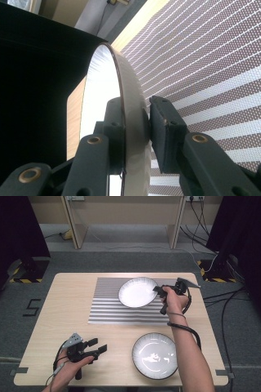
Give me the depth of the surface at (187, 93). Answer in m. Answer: 0.226 meters
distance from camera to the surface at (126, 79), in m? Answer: 0.101 meters
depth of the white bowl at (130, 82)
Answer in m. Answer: 0.105 meters
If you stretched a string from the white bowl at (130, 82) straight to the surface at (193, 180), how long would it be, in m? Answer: 0.060 meters
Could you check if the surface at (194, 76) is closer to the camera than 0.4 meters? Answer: yes
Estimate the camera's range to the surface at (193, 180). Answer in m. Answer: 0.067 meters
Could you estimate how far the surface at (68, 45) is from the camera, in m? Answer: 1.353 meters
